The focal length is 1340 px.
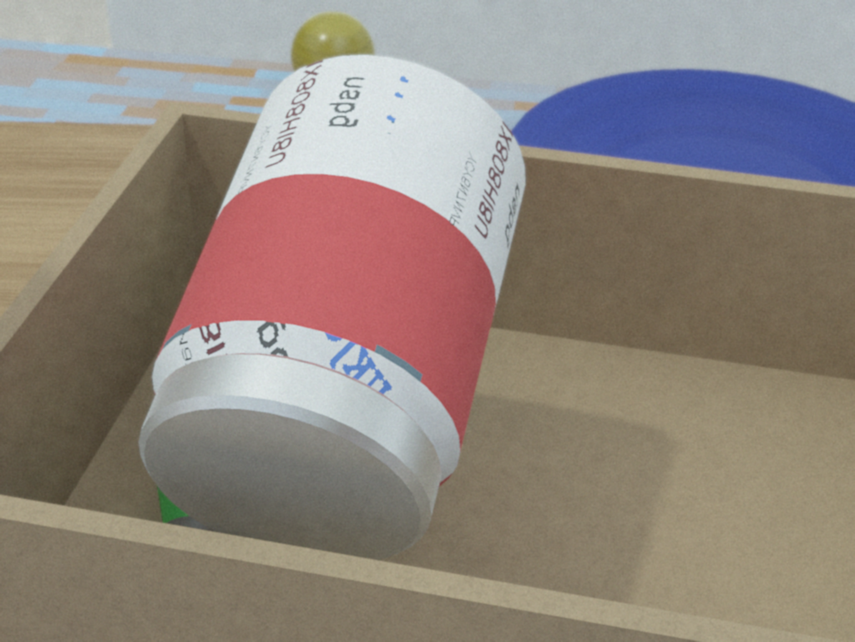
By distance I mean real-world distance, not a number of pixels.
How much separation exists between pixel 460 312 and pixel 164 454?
76 millimetres

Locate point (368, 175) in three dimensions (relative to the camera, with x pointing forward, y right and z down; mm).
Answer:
(319, -14, -35)

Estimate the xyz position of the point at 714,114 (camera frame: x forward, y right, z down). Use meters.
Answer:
(0.610, 0.131, -0.094)

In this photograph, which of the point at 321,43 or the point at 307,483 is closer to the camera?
the point at 307,483

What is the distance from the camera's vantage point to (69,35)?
8.884ft

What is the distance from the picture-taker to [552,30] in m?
0.897

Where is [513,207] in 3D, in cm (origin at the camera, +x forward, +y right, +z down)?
(35.4, 2.3, -3.0)

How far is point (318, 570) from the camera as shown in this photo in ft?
0.961

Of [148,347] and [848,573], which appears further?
[148,347]

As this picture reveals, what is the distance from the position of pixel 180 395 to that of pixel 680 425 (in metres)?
0.207

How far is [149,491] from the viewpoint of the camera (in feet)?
1.357

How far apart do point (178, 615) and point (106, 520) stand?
29mm

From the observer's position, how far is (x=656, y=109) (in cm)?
61.0

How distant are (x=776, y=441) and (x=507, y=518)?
9.8 cm

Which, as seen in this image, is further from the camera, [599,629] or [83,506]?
[83,506]

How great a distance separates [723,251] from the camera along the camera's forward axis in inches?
17.61

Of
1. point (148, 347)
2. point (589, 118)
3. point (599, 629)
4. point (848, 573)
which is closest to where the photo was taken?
point (599, 629)

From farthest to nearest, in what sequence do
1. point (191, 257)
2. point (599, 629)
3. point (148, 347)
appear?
point (191, 257)
point (148, 347)
point (599, 629)

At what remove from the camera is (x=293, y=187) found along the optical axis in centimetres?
31.8

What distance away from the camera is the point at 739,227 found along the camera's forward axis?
441mm

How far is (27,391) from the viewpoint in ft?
1.219

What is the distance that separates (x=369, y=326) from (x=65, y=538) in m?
0.085

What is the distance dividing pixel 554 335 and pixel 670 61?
46.8 centimetres
